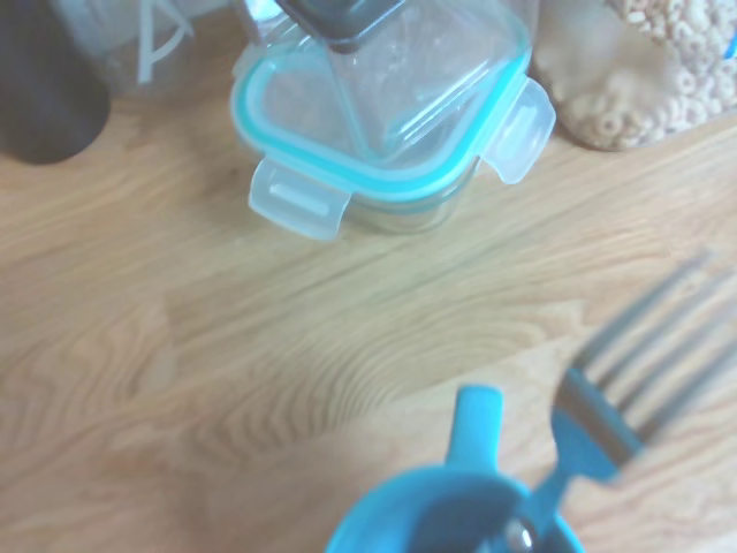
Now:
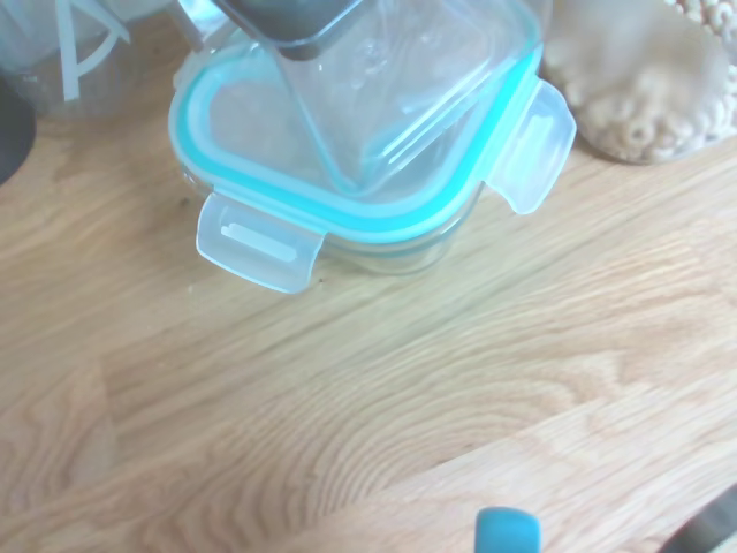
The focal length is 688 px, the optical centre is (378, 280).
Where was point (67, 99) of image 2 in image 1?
[140, 82]
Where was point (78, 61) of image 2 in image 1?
[154, 50]
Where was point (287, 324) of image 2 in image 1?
[316, 272]
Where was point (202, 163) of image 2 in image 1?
[256, 135]
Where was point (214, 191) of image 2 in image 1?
[265, 157]
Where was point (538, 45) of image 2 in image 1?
[527, 50]
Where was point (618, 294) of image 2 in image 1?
[587, 255]
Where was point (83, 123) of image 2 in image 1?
[149, 104]
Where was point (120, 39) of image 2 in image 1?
[186, 33]
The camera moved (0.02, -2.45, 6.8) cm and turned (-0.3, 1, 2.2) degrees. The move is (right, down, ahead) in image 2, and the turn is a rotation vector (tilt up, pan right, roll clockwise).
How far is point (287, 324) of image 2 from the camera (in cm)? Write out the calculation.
Match in image 1: (316, 272)
Lens distortion: small
Without the rotation = (316, 272) rotated by (0.3, -1, -2.2) degrees = (304, 271)
Parallax in y = 271 − 324 = -53 px
Pixels from centre = 271 − 280 = -9 px
Depth = (focal length × move down − pixels from centre × move ahead) ÷ parallax = (688 × (-2.45) − (-9) × 6.8) ÷ (-53) = (-1685.6 − (-61.2)) ÷ (-53) = -1624.4 ÷ (-53) = 30.6 cm
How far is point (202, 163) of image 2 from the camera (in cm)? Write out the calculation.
Match in image 1: (256, 135)
Lens distortion: small
Without the rotation = (256, 135) rotated by (0.3, -1, -2.2) degrees = (238, 136)
Parallax in x = 238 − 202 = 36 px
Pixels from centre = 238 − 378 = -140 px
Depth = (focal length × move right − pixels from centre × move ahead) ÷ parallax = (688 × 0.02 − (-140) × 6.8) ÷ 36 = (13.76 − (-952)) ÷ 36 = 965.76 ÷ 36 = 26.8 cm
